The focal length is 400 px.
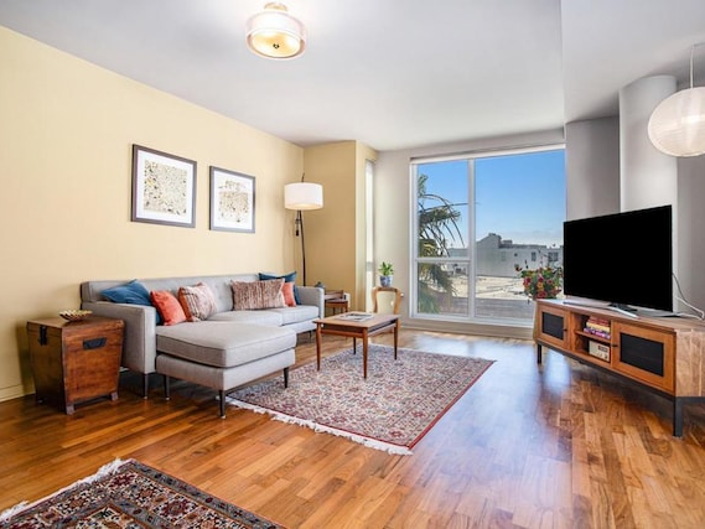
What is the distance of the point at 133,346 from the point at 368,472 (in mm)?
2000

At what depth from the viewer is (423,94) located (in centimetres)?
394

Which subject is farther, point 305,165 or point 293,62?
point 305,165

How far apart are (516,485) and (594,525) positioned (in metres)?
0.33

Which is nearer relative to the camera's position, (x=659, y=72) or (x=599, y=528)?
(x=599, y=528)

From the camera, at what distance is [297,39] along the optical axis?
2.45 meters

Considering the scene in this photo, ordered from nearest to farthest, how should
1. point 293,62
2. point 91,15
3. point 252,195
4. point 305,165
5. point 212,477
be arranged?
point 212,477 → point 91,15 → point 293,62 → point 252,195 → point 305,165

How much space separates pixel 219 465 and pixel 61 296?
216 centimetres

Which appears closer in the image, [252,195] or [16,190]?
[16,190]

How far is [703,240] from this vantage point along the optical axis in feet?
11.3

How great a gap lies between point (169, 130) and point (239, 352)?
259 cm

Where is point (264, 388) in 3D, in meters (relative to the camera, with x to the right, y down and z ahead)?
(-0.67, 0.95, 3.03)

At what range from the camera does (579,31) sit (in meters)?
2.52

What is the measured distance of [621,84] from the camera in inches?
132

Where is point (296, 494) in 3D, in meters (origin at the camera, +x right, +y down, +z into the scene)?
(-0.24, 0.98, 1.68)

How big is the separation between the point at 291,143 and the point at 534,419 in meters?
4.62

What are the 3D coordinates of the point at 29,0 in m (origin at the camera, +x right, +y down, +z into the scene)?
(-2.04, -1.66, 2.50)

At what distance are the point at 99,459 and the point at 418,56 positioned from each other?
340 centimetres

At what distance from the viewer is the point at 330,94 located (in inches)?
154

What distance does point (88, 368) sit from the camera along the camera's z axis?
2.65 meters

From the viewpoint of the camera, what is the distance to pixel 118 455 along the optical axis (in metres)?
2.01

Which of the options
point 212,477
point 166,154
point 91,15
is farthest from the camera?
point 166,154

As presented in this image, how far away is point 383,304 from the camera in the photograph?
606cm
